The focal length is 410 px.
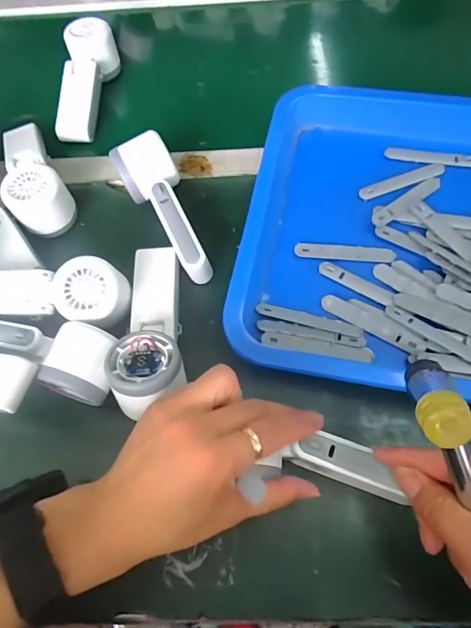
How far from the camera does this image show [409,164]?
1.458 feet

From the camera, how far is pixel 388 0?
677 mm

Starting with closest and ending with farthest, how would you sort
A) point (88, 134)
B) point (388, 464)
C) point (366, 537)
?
point (388, 464), point (366, 537), point (88, 134)

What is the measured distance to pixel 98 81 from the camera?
0.509 meters

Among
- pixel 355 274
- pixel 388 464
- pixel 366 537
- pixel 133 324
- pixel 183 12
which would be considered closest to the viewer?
pixel 388 464

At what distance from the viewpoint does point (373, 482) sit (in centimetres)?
27.9

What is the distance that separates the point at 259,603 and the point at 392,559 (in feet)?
0.327

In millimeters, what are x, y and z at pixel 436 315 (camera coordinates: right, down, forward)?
(175, 1, 359)

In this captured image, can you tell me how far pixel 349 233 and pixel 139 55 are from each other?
604 mm

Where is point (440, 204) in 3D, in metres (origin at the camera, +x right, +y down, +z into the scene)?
(0.206, -0.110, 0.416)

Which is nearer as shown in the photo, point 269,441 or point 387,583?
point 269,441

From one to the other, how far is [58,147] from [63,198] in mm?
145

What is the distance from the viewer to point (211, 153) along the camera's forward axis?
0.475 m

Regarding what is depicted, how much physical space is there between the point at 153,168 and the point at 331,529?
0.356 metres

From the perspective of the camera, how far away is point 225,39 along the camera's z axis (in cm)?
85.3

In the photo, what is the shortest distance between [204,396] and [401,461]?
135 millimetres

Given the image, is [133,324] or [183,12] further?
[183,12]

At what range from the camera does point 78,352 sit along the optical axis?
0.325m

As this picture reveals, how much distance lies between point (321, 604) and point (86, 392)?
0.762 ft

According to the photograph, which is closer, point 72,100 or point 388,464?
point 388,464

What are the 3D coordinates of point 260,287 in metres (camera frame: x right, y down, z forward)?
(0.024, -0.026, 0.390)

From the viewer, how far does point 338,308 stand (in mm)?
372

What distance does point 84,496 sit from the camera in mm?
252
